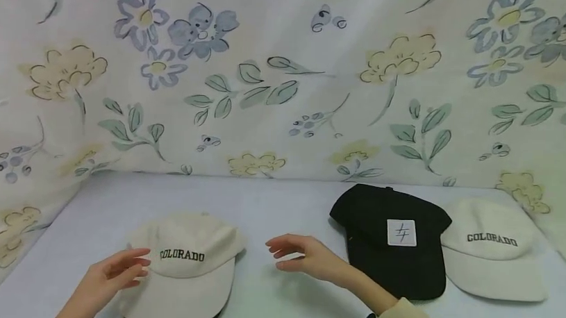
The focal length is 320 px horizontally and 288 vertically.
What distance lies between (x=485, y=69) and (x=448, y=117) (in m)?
0.118

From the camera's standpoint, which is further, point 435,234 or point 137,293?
point 435,234

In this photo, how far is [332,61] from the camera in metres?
0.566

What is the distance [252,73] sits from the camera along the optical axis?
1.889 feet

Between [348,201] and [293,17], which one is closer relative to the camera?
[293,17]

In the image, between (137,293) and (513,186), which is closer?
(137,293)

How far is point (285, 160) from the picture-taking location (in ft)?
2.477

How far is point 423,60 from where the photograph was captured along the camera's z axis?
56.8 centimetres

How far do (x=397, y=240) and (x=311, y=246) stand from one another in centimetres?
18.0

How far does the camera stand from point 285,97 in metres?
0.619

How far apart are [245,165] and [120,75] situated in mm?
338

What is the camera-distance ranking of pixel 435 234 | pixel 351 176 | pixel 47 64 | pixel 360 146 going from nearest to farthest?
pixel 47 64
pixel 435 234
pixel 360 146
pixel 351 176

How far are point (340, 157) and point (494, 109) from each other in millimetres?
315

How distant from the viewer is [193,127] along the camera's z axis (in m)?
0.696

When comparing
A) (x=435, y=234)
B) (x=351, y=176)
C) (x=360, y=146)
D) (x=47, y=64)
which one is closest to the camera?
(x=47, y=64)

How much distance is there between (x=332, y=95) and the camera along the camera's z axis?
0.616 metres

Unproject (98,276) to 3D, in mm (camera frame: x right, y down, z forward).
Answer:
(-243, 172, 430)

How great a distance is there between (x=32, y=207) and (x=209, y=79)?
42.4 centimetres

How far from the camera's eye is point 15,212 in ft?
1.847

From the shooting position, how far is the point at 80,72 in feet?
1.686

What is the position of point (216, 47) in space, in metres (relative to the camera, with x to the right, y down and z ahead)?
(-0.116, -0.218, 0.552)

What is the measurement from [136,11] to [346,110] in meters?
0.422

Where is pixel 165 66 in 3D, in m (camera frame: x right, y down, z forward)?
(-0.204, -0.179, 0.543)
